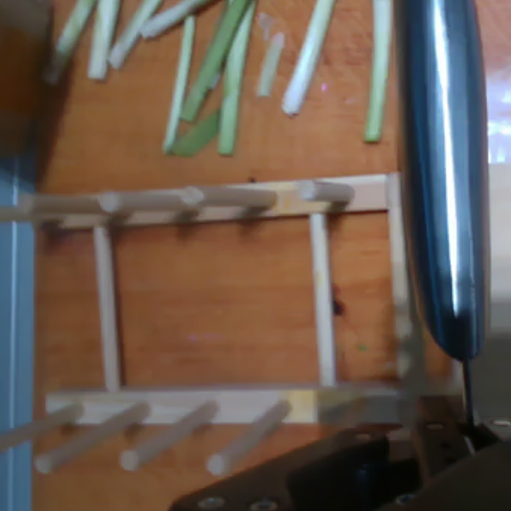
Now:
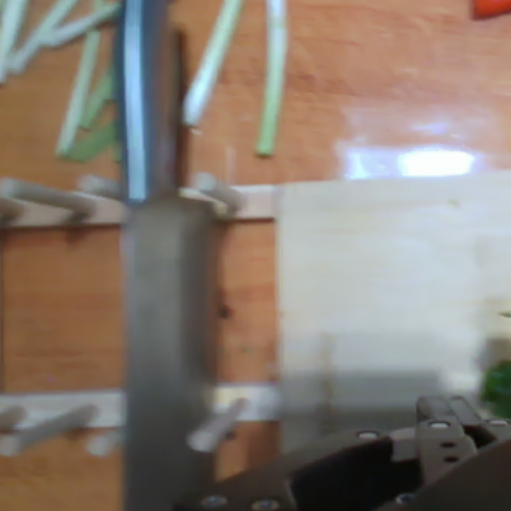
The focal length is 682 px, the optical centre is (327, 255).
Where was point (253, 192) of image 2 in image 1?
[363, 183]
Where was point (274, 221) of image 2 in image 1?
[387, 212]
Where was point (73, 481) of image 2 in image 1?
[197, 474]
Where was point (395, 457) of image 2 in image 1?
on the gripper
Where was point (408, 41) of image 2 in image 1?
out of view
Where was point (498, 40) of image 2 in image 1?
out of view
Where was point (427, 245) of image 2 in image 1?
out of view
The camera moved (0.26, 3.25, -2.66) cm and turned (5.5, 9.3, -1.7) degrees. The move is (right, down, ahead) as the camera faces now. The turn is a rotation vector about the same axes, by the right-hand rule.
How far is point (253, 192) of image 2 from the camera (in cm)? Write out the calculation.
Match in image 1: (363, 183)
Lens distortion: small
Corrected for the turn = (363, 183) rotated by (-5.5, -9.3, 1.7) degrees = (253, 248)
Shift in y = 248 - 192 = 56 px
Pixels from centre = 248 - 255 = -7 px
Depth = (focal length · move down - pixels from centre · move ahead) / shift = (682 · 3.25 - (-7) · (-2.66)) / 56 = (2216.5 - 18.62) / 56 = 2197.88 / 56 = 39.2 cm
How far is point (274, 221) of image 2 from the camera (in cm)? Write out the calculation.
Match in image 1: (387, 212)
Lens distortion: small
Corrected for the turn = (387, 212) rotated by (-5.5, -9.3, 1.7) degrees = (276, 278)
Shift in y = 278 - 221 = 57 px
Pixels from centre = 278 - 255 = 23 px
Depth = (focal length · move down - pixels from centre · move ahead) / shift = (682 · 3.25 - 23 · (-2.66)) / 57 = (2216.5 - (-61.18)) / 57 = 2277.68 / 57 = 40.0 cm
